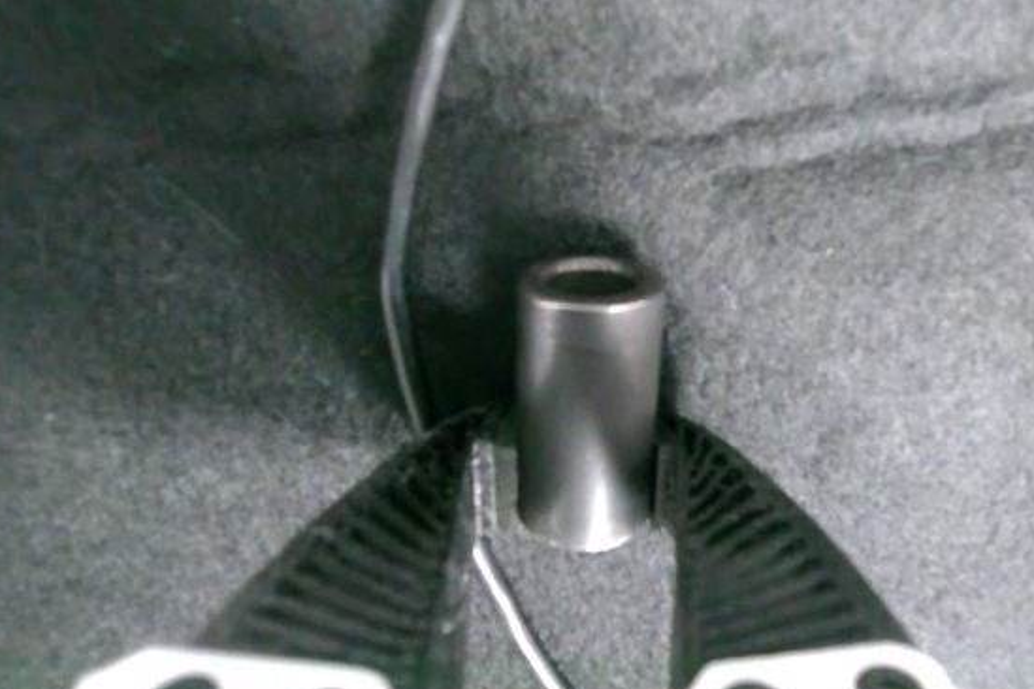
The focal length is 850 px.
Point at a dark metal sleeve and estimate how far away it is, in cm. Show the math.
Position in the image: (588, 401)
Edges: (517, 403), (659, 405)
Apparent size = √((659 - 517)² + (405 - 403)²) = 142 px
Real size ≈ 2.1 cm
Depth = focal length · real size / apparent size = 850 · 2.1 / 142 = 12.6 cm
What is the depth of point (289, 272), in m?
0.147
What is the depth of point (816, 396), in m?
0.154
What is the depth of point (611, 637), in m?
0.171
